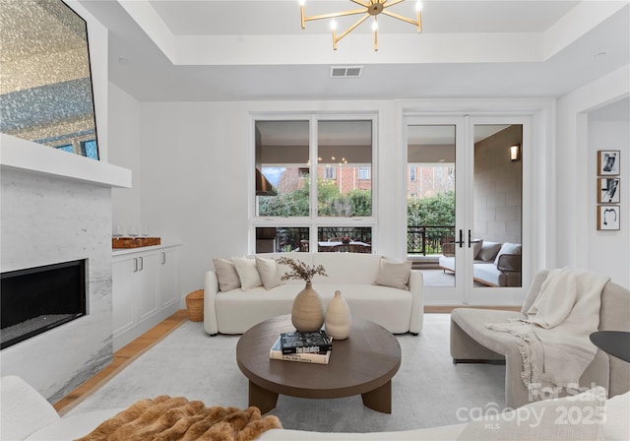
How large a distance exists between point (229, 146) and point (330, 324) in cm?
299

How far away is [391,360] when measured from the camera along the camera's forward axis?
1812mm

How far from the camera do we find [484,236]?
14.0 feet

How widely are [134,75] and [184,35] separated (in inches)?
29.9

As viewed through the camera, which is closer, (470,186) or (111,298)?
(111,298)

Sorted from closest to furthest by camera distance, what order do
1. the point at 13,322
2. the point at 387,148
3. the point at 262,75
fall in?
the point at 13,322 → the point at 262,75 → the point at 387,148

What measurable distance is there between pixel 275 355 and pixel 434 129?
375 cm

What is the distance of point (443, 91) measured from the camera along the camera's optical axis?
3.82 meters

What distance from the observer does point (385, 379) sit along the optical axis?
5.45 ft

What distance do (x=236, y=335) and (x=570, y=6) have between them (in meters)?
4.30

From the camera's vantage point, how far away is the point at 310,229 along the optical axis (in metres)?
4.30

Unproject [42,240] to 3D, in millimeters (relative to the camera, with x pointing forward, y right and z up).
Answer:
(1978, -1741, -129)

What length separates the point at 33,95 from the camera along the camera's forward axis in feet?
6.20

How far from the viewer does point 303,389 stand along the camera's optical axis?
1.52 metres

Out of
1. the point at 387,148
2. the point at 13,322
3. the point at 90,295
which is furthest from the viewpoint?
the point at 387,148

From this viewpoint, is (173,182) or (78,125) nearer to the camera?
(78,125)

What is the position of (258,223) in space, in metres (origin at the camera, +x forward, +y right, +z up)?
(4.30, -0.79, -0.05)

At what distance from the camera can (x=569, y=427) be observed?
1.96 ft

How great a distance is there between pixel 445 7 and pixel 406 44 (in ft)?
1.56

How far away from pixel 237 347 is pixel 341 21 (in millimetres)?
2934

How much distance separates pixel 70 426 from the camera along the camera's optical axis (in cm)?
115

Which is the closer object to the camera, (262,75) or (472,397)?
(472,397)

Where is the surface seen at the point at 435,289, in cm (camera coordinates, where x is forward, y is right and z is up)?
(430, 168, -96)
